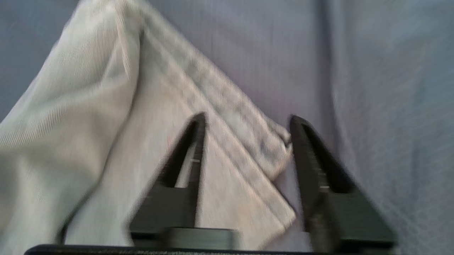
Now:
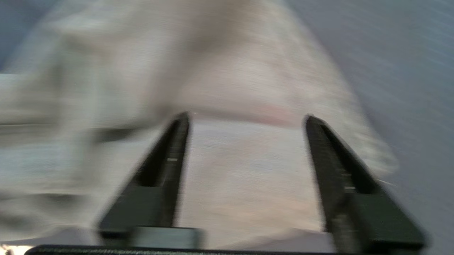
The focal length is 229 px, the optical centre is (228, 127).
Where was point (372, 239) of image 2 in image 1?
on the gripper
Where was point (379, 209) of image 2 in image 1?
on the gripper
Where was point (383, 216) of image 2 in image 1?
on the gripper
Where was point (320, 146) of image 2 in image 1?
on the gripper
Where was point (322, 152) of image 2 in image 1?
on the gripper
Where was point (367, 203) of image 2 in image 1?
on the gripper
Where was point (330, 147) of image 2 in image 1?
on the gripper
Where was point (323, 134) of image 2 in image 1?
on the gripper
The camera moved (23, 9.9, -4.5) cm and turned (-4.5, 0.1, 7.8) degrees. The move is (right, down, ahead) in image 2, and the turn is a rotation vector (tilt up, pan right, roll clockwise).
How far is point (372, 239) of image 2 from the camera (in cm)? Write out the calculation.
Same point in image 1: it moves with the camera, so can't triangulate
Depth: about 6.5 cm
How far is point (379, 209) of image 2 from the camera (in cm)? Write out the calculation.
Same point in image 1: it moves with the camera, so can't triangulate
Depth: about 7.4 cm
